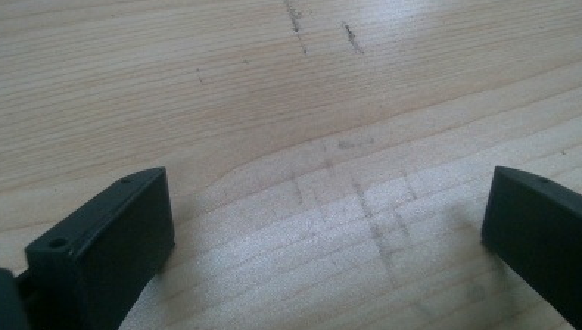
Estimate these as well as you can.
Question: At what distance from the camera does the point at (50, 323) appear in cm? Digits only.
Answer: 5.8

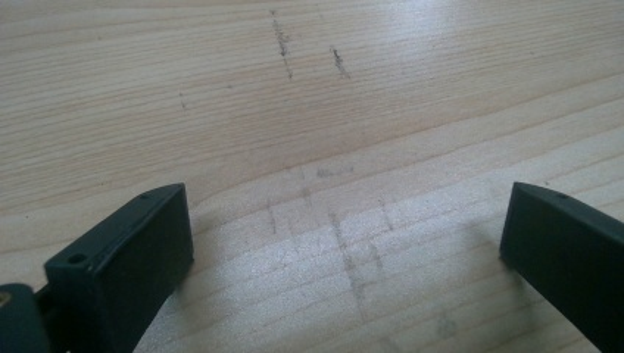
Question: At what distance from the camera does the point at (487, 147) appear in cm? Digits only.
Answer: 11.2

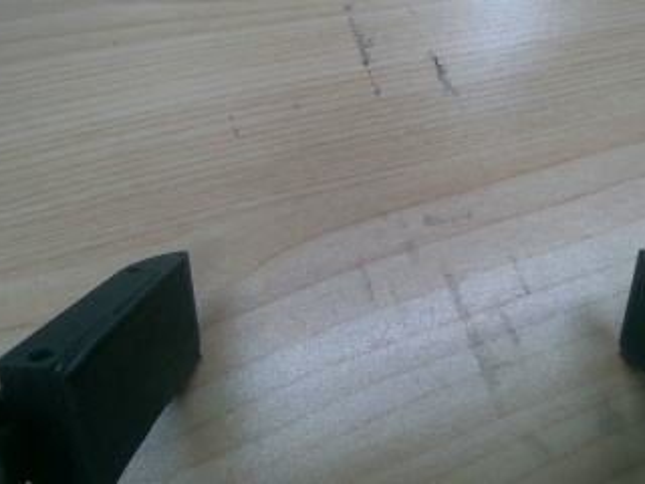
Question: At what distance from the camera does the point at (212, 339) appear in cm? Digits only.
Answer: 10.1

